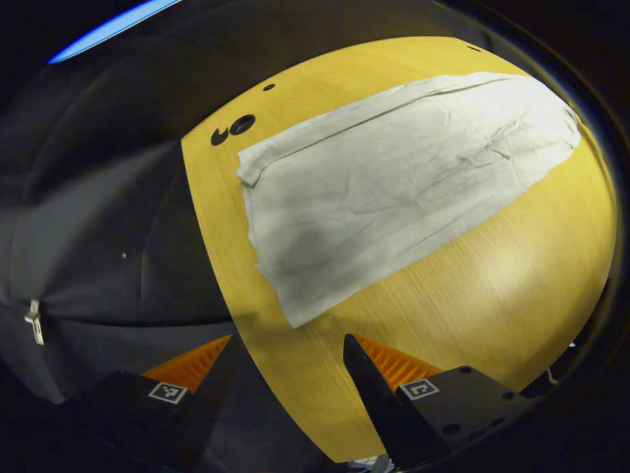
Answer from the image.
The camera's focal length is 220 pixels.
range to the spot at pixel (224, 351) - 10.9 centimetres
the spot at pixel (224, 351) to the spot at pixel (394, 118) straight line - 30.7 centimetres
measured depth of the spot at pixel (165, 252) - 41.4 centimetres
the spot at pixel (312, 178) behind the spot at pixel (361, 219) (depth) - 3.2 centimetres
